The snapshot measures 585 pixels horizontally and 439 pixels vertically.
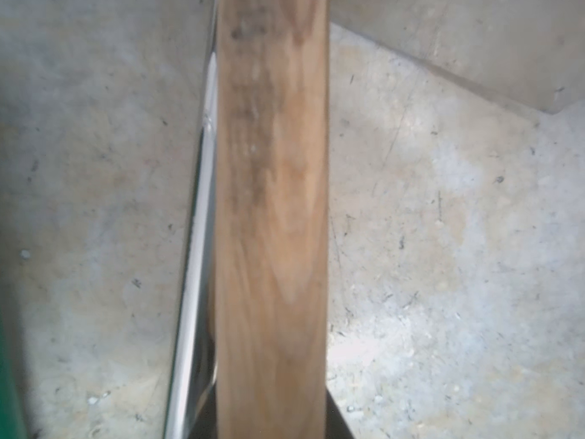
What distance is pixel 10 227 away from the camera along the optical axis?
0.10m

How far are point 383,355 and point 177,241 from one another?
101mm

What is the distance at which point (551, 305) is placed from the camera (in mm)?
144

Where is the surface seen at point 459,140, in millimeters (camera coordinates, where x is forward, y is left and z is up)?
(129, -69, 31)

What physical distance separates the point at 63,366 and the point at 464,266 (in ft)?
0.57

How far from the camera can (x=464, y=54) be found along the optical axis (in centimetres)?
12.6

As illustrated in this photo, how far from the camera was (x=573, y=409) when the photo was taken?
15.0 cm

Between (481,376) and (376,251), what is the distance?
7.5 centimetres

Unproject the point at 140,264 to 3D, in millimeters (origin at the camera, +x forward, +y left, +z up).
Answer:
(110, 62, -17)

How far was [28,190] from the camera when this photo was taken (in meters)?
0.10

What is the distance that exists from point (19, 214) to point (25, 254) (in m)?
0.01

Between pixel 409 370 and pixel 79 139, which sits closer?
pixel 79 139

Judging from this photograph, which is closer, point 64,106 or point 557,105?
point 64,106

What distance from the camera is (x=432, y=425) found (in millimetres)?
139

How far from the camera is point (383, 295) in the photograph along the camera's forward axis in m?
0.13

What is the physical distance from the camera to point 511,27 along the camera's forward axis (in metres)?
0.13

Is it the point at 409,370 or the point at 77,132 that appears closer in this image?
the point at 77,132

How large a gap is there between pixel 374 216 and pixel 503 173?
0.06 meters

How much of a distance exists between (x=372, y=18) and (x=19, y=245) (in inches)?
6.46

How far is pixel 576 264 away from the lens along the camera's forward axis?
0.14 metres

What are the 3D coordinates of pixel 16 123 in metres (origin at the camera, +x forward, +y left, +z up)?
(0.098, 0.106, 0.034)
